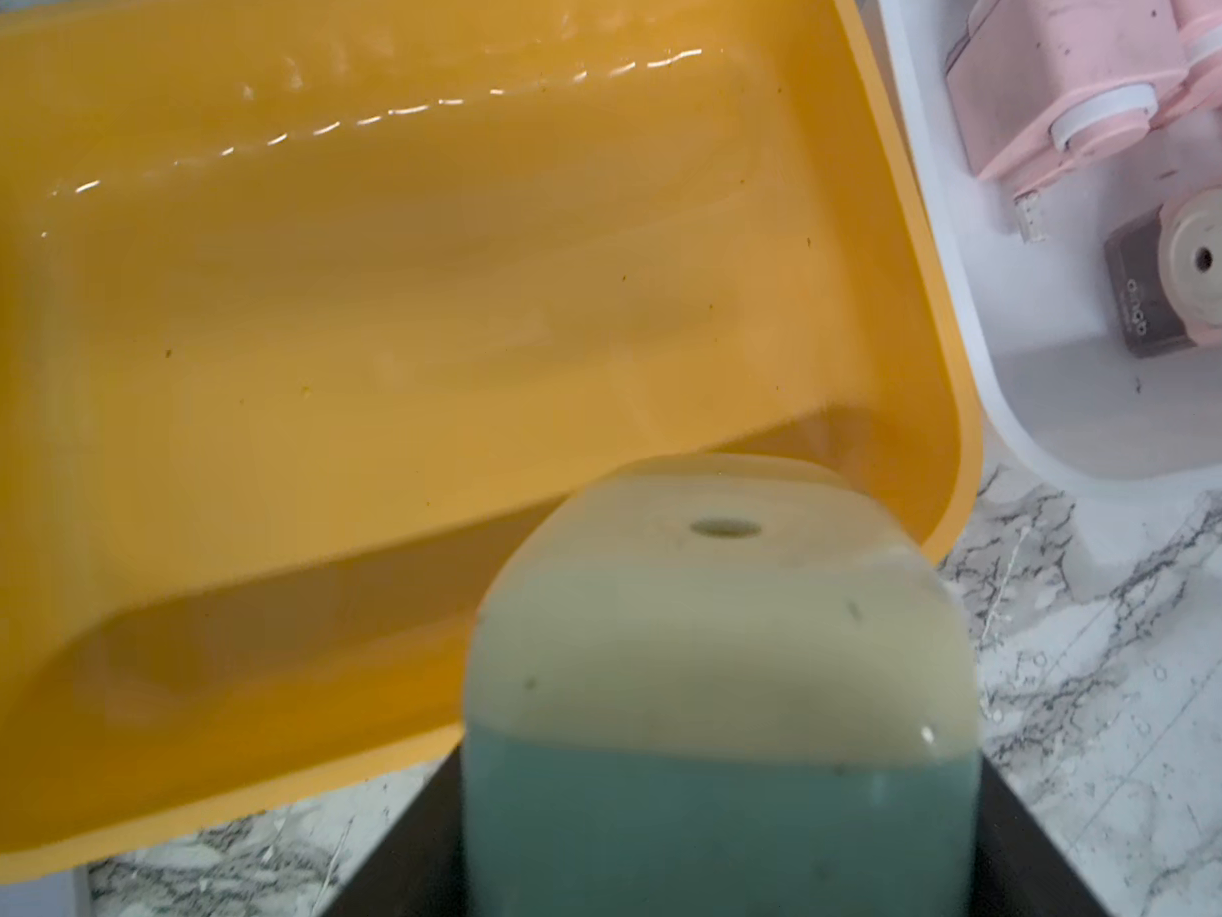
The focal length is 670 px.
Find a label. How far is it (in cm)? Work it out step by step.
Position in the image: (1151, 322)
Opposite edges: (1128, 223), (1162, 353)
Apparent size = √((1162 − 1128)² + (353 − 223)²) = 134 px
Physical size ≈ 5.5 cm
Distance from the camera = focal length × physical size ÷ apparent size = 670 × 5.5 ÷ 134 = 27.5 cm
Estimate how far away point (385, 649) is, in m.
0.261
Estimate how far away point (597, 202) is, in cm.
29.2
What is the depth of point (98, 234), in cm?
27.5
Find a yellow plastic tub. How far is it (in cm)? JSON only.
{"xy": [271, 264], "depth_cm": 27.9}
